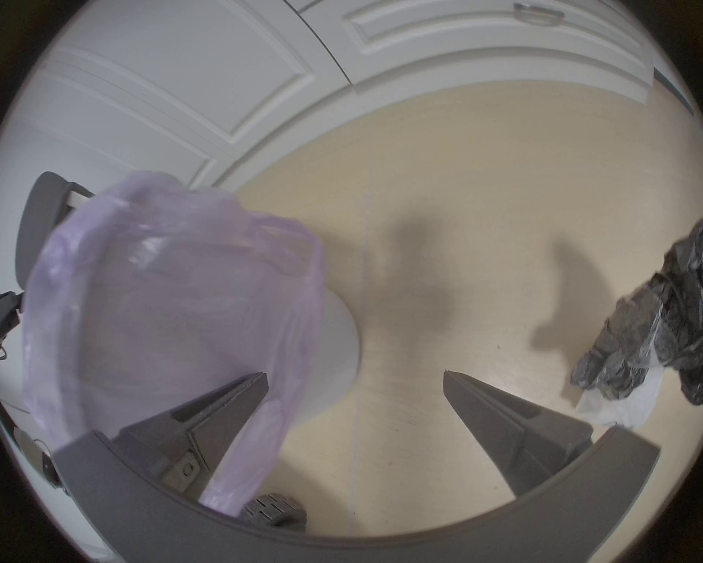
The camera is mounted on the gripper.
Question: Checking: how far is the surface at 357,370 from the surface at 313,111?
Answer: 52.5 centimetres.

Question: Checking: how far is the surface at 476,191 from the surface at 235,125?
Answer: 55.5 centimetres.

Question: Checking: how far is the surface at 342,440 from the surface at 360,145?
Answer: 49.5 centimetres.

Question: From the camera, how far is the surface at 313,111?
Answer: 34.1 centimetres.

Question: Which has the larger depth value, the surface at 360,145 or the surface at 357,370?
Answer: The surface at 360,145.

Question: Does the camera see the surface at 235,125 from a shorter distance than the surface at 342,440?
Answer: No.

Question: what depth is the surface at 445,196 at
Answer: 21.9 centimetres.

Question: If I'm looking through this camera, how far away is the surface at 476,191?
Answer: 19.8 centimetres.

